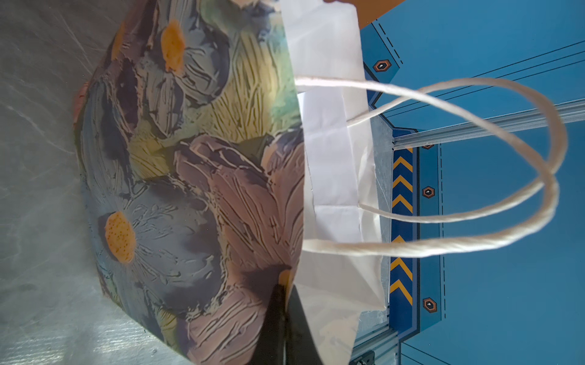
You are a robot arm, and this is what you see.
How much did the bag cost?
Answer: Can't tell from the photo.
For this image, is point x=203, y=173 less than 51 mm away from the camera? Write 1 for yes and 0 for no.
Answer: 0
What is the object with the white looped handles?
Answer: It is a paper bag with a painted floral design.
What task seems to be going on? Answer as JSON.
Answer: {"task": "handling a paper gift bag with a gripper"}
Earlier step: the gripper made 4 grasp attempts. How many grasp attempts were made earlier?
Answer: The gripper made 4 grasp attempts earlier.
